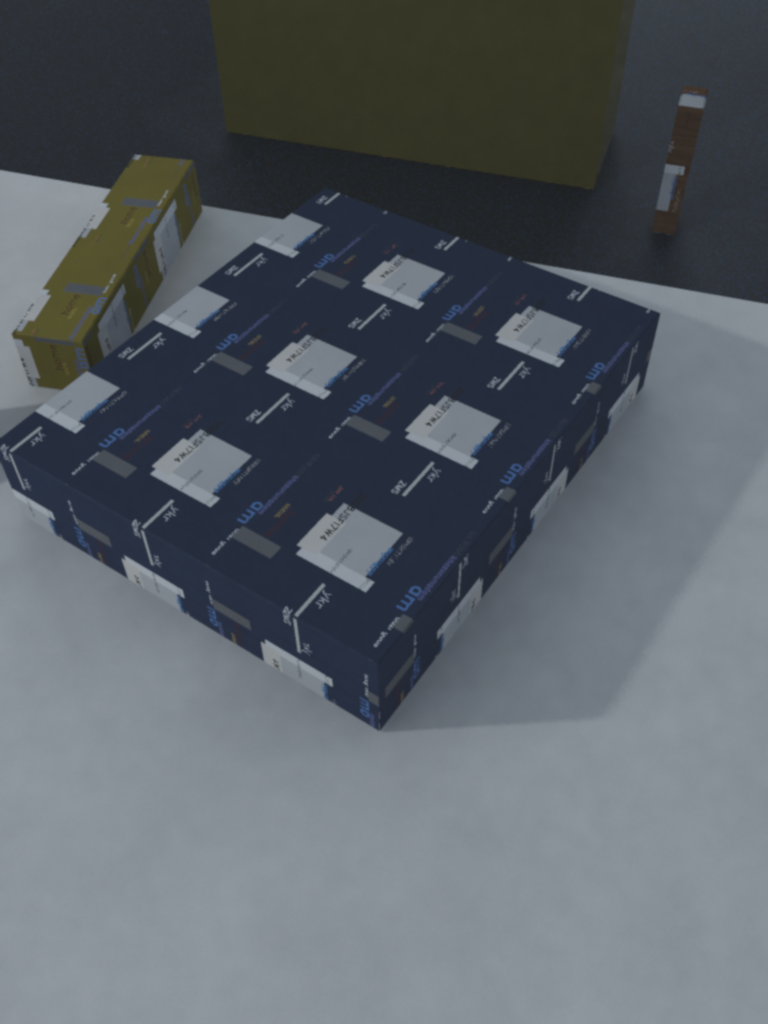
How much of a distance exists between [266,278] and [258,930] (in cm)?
34.4

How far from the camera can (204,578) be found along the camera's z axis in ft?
1.484

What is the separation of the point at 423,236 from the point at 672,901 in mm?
383

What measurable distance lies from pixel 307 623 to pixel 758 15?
2.919m

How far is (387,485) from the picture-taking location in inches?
18.60

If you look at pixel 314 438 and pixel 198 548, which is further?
pixel 314 438

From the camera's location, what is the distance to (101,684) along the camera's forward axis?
46.8 centimetres

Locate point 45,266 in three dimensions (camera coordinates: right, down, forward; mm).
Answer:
(-223, -162, 678)

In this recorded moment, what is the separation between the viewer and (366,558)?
44.5cm

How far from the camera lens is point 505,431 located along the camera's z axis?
19.47 inches

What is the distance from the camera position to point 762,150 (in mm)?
2321

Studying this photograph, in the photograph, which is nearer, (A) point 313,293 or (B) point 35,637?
(B) point 35,637

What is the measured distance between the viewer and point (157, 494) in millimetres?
471

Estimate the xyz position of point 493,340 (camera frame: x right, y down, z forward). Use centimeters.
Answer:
(5.7, -9.0, 53.9)

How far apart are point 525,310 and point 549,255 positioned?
1.589 metres

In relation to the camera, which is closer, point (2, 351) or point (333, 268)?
point (333, 268)

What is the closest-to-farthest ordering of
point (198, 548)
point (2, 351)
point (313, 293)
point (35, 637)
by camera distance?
point (198, 548) < point (35, 637) < point (313, 293) < point (2, 351)

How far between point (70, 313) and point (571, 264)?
1.613 meters

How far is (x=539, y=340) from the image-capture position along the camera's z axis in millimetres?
539

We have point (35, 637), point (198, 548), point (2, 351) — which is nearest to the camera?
point (198, 548)

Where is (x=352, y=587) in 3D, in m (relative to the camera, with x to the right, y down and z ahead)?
(-0.013, 0.032, 0.434)

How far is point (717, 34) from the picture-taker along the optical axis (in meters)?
2.701

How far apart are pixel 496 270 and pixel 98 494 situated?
0.841 ft
